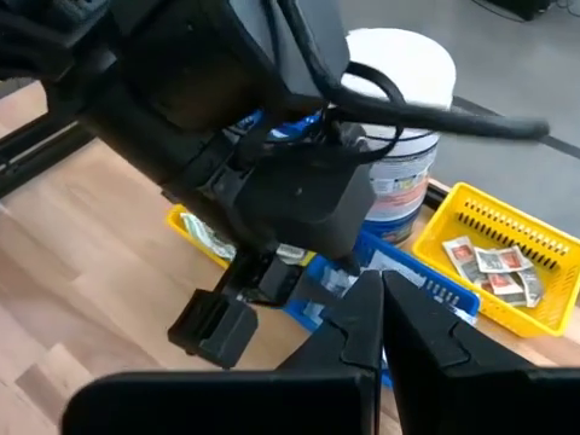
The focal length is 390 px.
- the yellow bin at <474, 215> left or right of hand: right
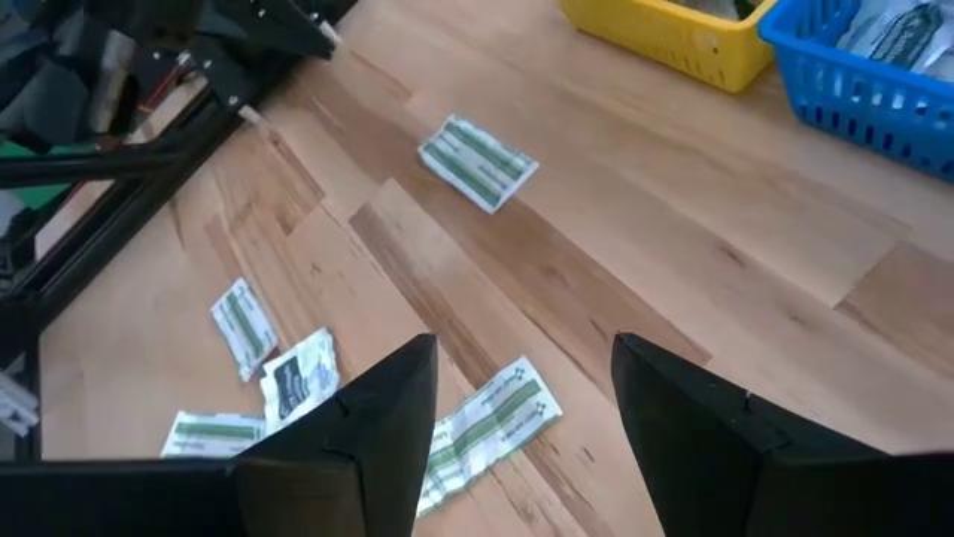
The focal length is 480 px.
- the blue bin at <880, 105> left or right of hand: right
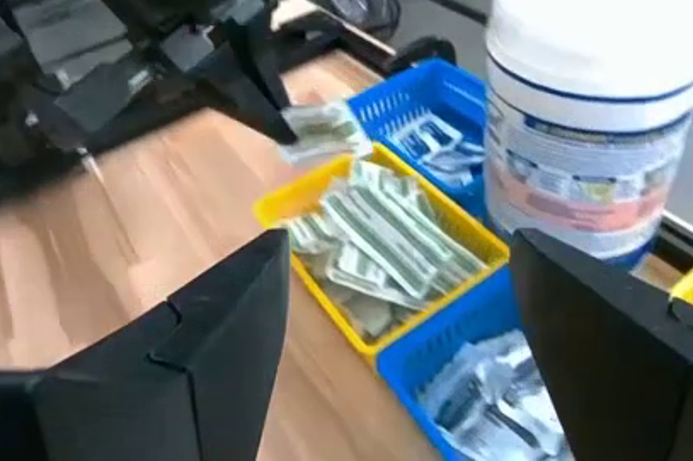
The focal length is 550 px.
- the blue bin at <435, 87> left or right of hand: right
